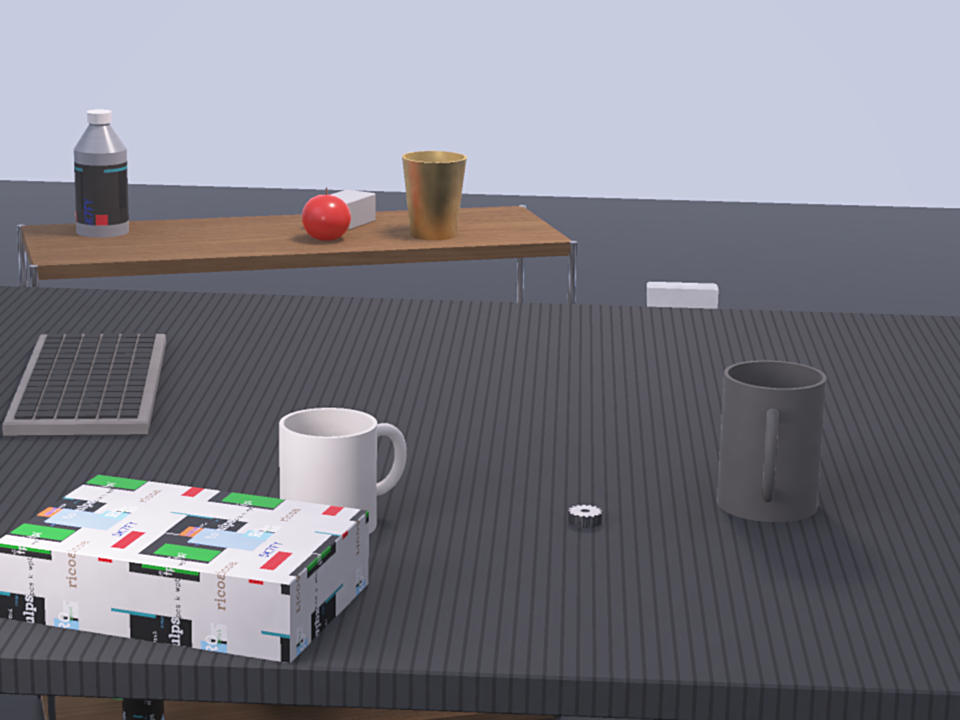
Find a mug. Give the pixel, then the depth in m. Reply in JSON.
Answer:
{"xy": [336, 458], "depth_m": 1.640}

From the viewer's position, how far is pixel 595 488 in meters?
1.793

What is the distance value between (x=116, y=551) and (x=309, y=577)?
5.47 inches

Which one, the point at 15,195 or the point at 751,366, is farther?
the point at 15,195

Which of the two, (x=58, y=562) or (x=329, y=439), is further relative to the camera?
(x=329, y=439)

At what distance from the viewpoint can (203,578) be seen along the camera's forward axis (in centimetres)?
144.0

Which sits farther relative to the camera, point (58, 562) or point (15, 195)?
point (15, 195)

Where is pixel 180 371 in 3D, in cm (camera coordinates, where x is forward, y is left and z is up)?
(210.5, 30.2, -1.2)

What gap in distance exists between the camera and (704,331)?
2.292m

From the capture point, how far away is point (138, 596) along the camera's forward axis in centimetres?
146.0

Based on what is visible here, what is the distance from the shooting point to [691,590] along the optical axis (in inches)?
62.12

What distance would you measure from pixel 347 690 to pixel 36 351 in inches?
31.59

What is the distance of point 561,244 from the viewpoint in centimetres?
261.8

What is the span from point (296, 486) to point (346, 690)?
0.258 meters

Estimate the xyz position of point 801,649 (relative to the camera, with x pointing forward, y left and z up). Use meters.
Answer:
(1.477, -0.227, -0.205)

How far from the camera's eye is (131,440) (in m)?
1.892

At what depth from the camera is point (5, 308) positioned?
2326 mm

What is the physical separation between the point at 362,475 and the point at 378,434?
5.4cm
